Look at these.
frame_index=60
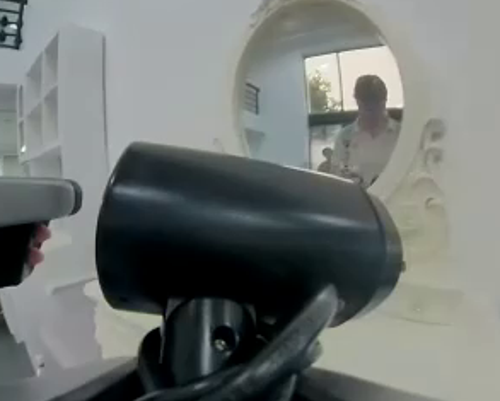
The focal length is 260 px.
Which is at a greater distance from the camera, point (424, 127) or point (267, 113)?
That's point (267, 113).
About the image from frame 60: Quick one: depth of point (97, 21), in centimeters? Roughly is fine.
Its depth is about 121 cm.
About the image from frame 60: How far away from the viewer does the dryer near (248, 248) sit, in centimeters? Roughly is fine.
Roughly 9 cm from the viewpoint.
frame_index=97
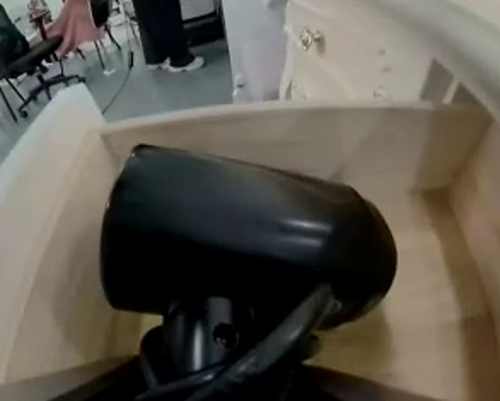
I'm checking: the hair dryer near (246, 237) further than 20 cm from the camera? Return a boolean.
false
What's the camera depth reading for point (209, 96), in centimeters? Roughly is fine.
151 cm.
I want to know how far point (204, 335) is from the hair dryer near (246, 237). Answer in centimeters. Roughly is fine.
They're about 4 cm apart.
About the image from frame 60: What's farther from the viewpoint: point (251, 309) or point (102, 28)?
Looks like point (102, 28).
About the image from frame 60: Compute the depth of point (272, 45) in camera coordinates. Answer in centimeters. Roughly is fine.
That's 71 cm.
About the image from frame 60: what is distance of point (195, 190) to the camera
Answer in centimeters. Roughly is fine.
Roughly 9 cm from the viewpoint.
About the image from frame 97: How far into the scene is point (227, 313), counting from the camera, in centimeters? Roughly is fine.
9 cm or so.
